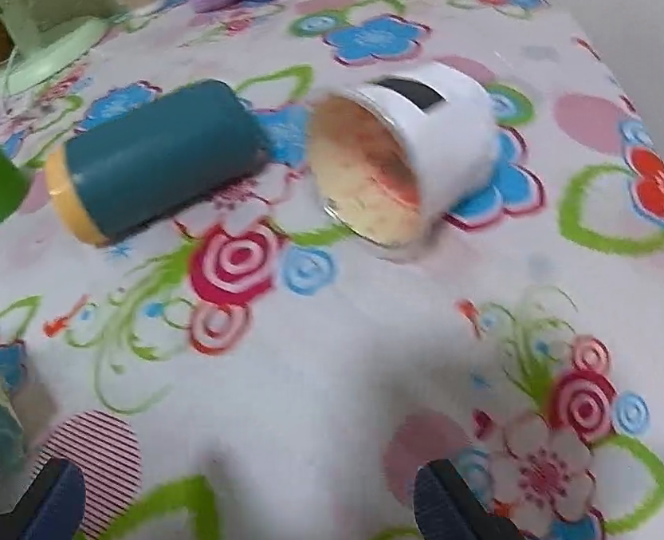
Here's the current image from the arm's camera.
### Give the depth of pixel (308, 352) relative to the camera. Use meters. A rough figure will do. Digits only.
0.20

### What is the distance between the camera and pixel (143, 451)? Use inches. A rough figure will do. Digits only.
7

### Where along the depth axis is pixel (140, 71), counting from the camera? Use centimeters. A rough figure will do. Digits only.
41

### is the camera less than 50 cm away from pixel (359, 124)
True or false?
True.

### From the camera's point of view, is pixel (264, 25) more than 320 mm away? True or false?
True.

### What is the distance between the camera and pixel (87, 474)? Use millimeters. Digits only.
174

